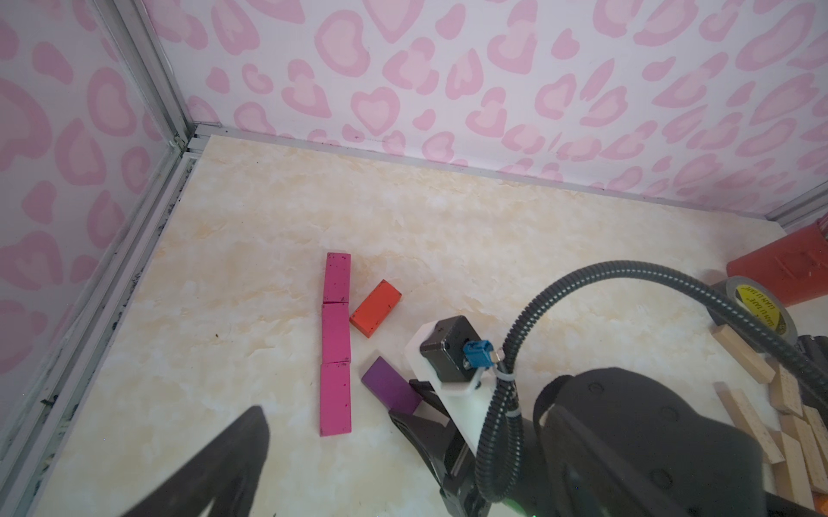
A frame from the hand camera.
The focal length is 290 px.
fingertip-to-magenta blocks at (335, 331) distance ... 9 inches
